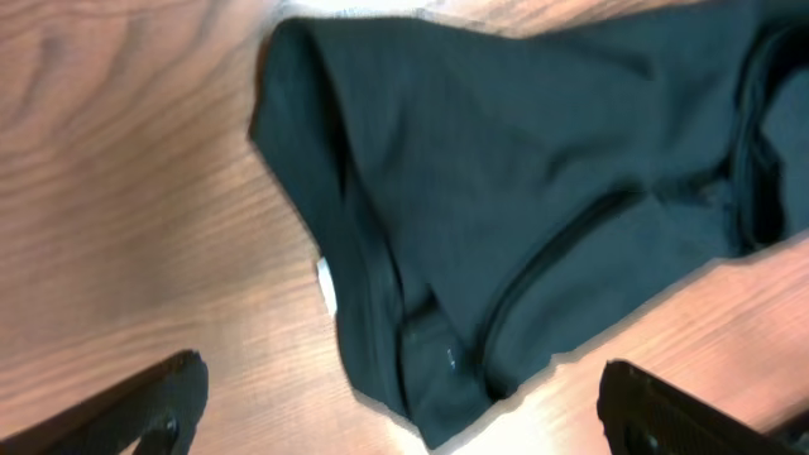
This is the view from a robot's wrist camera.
The distance separating the small white label at [324, 273] from the fingertips is 13 cm.
The arm's lateral step to align the jaws with the black garment at [521, 176] is 6 cm right.
The approach-axis offset between the TCP and the black garment at [521, 176] is 14 cm.
